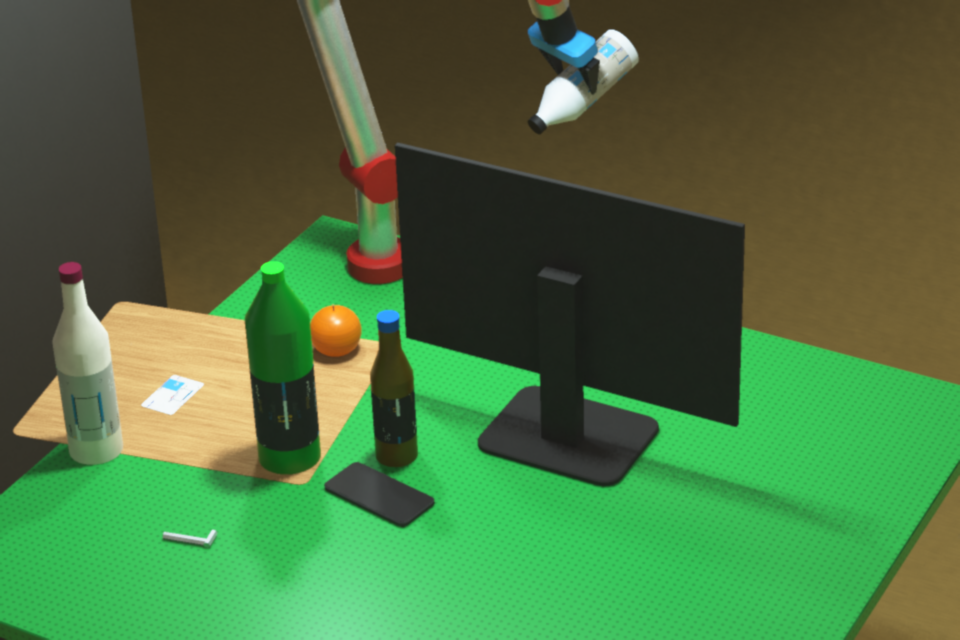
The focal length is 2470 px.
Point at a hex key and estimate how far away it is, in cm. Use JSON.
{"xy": [191, 539], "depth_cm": 329.3}
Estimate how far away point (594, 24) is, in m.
5.986
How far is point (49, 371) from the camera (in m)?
4.048
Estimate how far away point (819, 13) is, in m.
5.996
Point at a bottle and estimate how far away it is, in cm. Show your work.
Pixel: (574, 88)
Endpoints: (532, 129), (628, 41)
Size in the image = sqrt((628 - 532)**2 + (129 - 41)**2) = 130 px
Actual size ~ 21.0 cm
Distance = focal length * actual size / size in the image = 2470 * 21.0 / 130 = 399.0 cm
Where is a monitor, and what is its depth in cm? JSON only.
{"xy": [572, 305], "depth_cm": 330.4}
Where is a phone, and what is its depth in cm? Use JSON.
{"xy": [379, 494], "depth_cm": 336.2}
